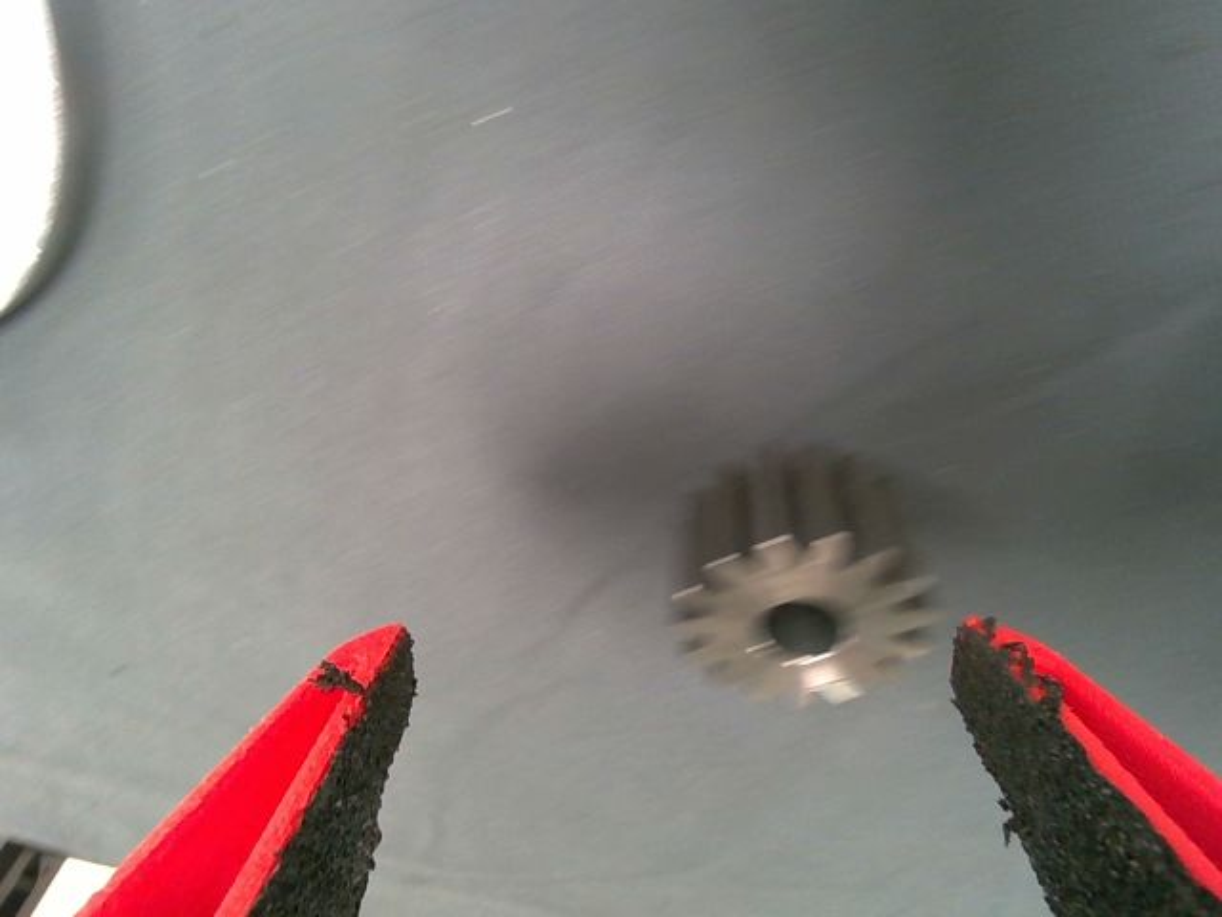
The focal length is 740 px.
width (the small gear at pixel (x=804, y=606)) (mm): 42
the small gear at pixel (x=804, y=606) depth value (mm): 125
